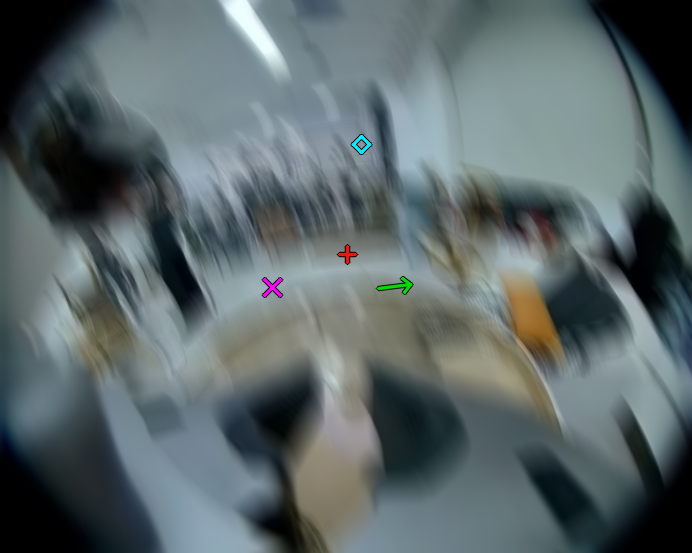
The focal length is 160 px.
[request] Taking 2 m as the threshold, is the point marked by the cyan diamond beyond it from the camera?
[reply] yep
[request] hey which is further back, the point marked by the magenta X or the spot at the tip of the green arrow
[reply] The point marked by the magenta X, it's more distant.
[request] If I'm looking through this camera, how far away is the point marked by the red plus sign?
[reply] Maybe 2.13 m.
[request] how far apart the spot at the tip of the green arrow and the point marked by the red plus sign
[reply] Straight line: 1.09 m.
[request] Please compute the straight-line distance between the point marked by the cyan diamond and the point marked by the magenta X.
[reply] Close to 5.23 m.
